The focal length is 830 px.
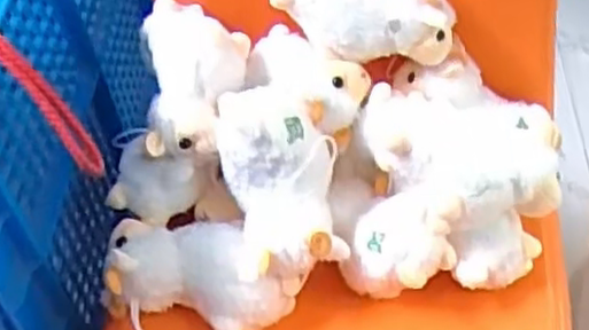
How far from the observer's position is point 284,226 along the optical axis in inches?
23.16

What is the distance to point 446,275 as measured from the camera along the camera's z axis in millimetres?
576

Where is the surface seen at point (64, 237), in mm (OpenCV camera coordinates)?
(-169, 53, 641)

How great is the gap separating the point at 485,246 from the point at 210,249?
189mm

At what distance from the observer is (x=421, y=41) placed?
22.90 inches

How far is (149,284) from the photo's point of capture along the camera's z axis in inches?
22.54

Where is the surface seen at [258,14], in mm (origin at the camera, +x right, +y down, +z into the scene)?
(-37, -159, 875)

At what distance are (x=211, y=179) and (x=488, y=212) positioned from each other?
0.655ft

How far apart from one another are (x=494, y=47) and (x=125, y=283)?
427 mm

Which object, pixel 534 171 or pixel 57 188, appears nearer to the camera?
pixel 534 171

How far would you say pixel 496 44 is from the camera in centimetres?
79.5

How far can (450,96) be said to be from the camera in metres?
0.62

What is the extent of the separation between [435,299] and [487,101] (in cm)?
16.2

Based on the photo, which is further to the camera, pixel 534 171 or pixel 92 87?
pixel 92 87

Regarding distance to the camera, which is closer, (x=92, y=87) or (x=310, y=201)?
(x=310, y=201)

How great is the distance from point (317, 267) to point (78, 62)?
0.23m

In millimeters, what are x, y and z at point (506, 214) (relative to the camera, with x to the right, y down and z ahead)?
(145, 34, 562)

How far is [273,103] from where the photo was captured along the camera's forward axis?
56.6 centimetres

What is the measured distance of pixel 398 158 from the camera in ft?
1.79

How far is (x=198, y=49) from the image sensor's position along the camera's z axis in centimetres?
57.3

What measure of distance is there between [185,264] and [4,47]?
0.18m
